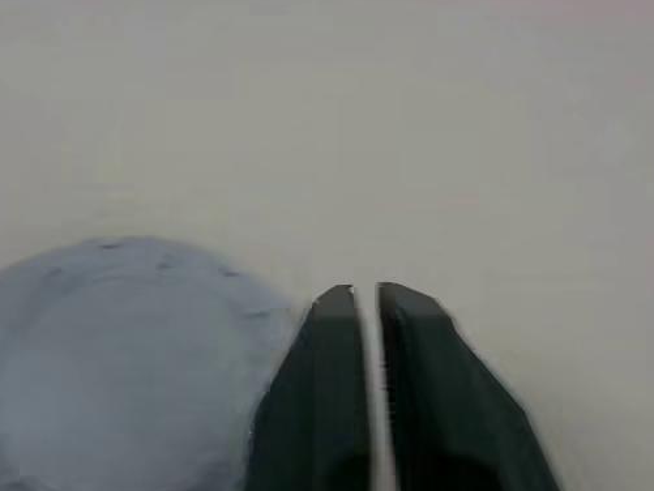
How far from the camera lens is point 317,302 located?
89mm

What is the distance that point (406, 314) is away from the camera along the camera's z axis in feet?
0.259

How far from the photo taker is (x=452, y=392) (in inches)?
2.64

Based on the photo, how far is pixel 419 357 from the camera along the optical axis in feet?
0.235

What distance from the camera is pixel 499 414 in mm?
65

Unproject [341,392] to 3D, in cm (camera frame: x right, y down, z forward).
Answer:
(0.2, 1.9, 6.6)

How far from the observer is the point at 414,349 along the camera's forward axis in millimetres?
73

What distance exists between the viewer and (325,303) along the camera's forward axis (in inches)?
3.42

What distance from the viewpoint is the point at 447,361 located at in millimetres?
71

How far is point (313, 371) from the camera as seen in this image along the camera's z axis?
0.070 meters
